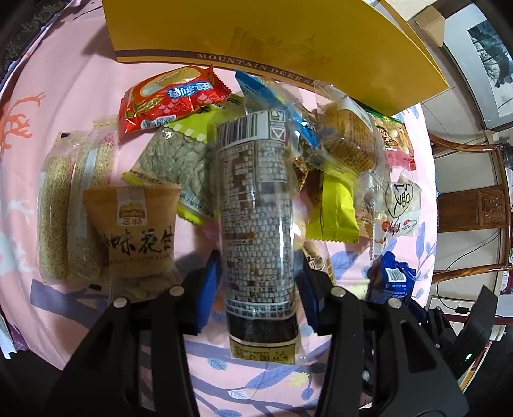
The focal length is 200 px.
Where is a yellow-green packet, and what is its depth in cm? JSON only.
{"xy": [333, 208], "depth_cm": 11.9}
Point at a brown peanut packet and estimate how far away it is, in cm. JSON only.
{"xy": [138, 231], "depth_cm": 9.2}
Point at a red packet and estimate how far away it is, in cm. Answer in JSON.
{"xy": [173, 96], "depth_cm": 10.7}
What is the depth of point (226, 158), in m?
0.095
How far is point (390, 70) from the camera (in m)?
0.117
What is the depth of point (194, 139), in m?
0.123
